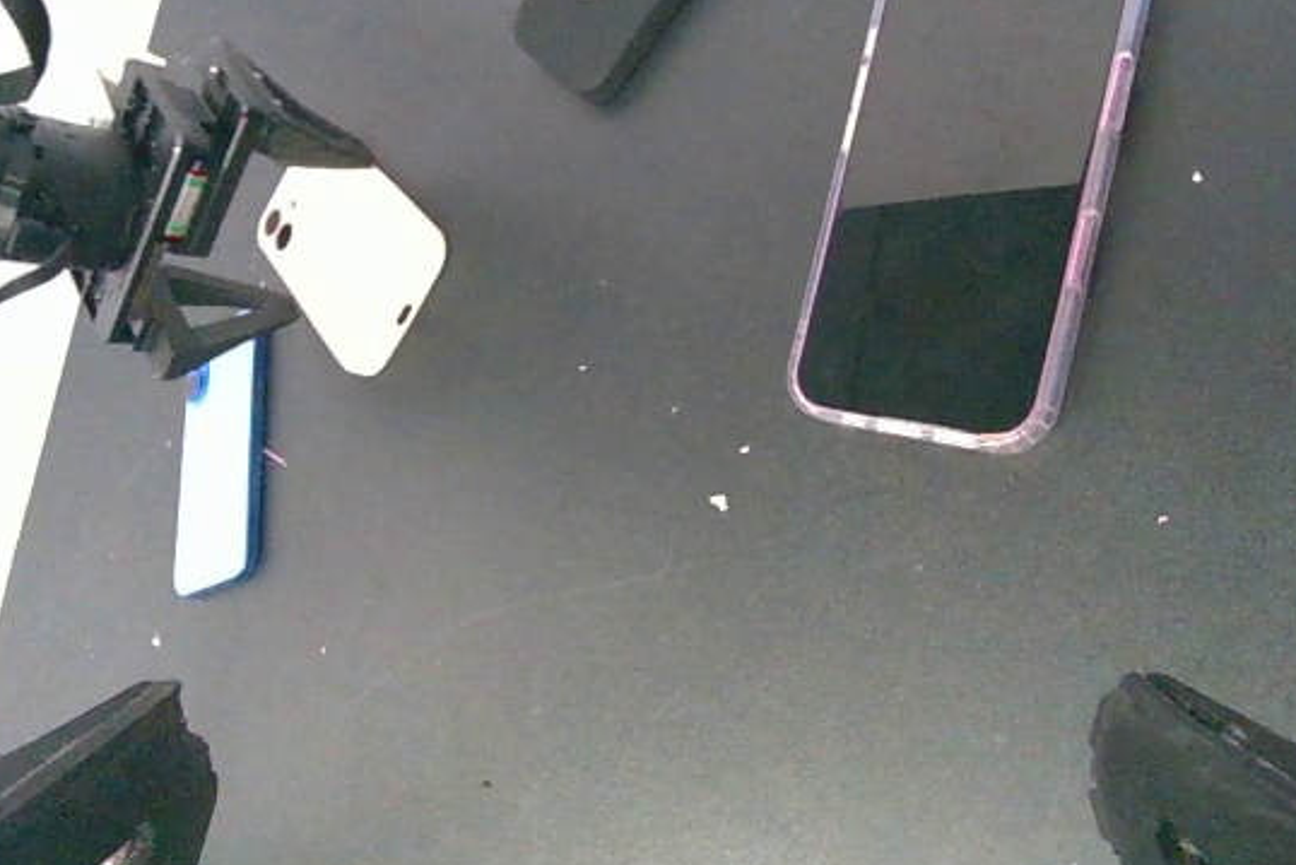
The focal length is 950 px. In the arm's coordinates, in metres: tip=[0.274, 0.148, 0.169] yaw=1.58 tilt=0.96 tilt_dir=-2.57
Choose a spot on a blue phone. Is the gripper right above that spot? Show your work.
Blue phone: pixel (213, 552)
Where the gripper would land: (1076, 711)
Gap right in the image ~ -0.395 m
Gap up in the image ~ 0.075 m
Image right, in the arm's axes = (cos(yaw), sin(yaw)) = (cos(1.58), sin(1.58)) = (-0.009, 1.000)
Image up, in the arm's axes = (-sin(yaw), cos(yaw)) = (-1.000, -0.009)
Move = gap right * image right + gap up * image up = -0.395 * (-0.009, 1.000) + 0.075 * (-1.000, -0.009) = (-0.071, -0.396) m
New position = tip + move = (0.274, 0.148) + (-0.071, -0.396) = (0.203, -0.248) m
Distance to move = sqrt((-0.071)**2 + (-0.396)**2) = 0.402 m
Lined up (within 0.02 m)? 0.402 >= 0.02, so no
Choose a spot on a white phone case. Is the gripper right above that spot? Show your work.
White phone case: pixel (348, 239)
Where the gripper would land: (1076, 711)
Gap right in the image ~ -0.304 m
Gap up in the image ~ 0.220 m
Image right, in the arm's axes = (cos(yaw), sin(yaw)) = (cos(1.58), sin(1.58)) = (-0.009, 1.000)
Image up, in the arm's axes = (-sin(yaw), cos(yaw)) = (-1.000, -0.009)
Move = gap right * image right + gap up * image up = -0.304 * (-0.009, 1.000) + 0.220 * (-1.000, -0.009) = (-0.217, -0.306) m
New position = tip + move = (0.274, 0.148) + (-0.217, -0.306) = (0.057, -0.158) m
Distance to move = sqrt((-0.217)**2 + (-0.306)**2) = 0.375 m
Lined up (within 0.02 m)? 0.375 >= 0.02, so no
